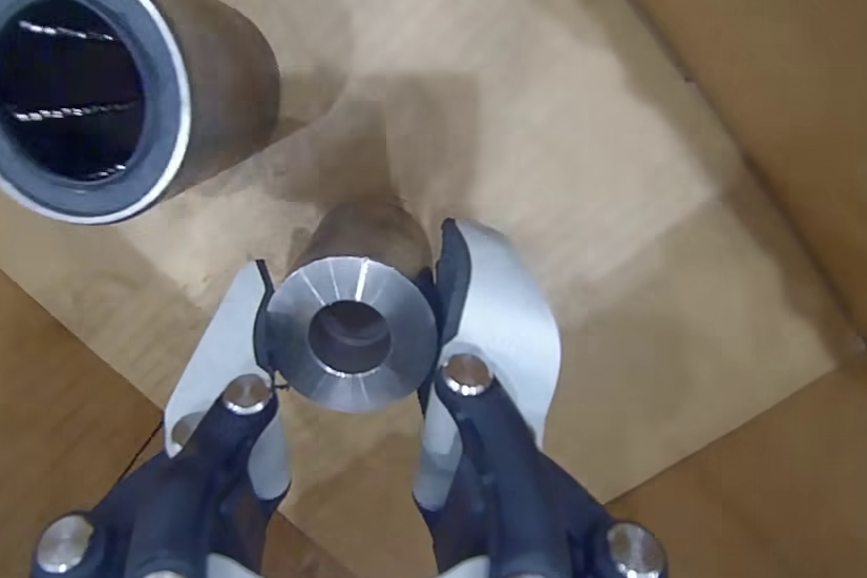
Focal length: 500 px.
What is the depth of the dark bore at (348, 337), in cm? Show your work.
Real size: about 1.8 cm
Opposite edges: (309, 337), (390, 337)
Apparent size = 390 - 309 = 81 px
Depth = focal length * real size / apparent size = 500 * 1.8 / 81 = 11.1 cm
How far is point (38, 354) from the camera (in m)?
0.178
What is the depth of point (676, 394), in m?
0.173
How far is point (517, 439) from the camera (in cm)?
7.8
